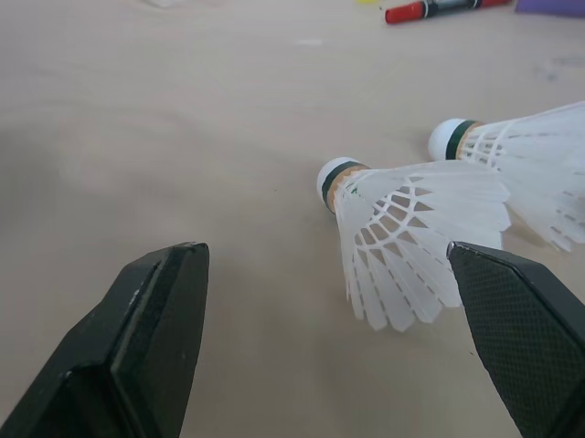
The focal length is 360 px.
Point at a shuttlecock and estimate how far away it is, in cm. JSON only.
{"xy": [400, 214], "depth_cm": 14.7}
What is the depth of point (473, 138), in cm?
18.6
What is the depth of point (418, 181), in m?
0.149
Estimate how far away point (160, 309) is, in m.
0.065
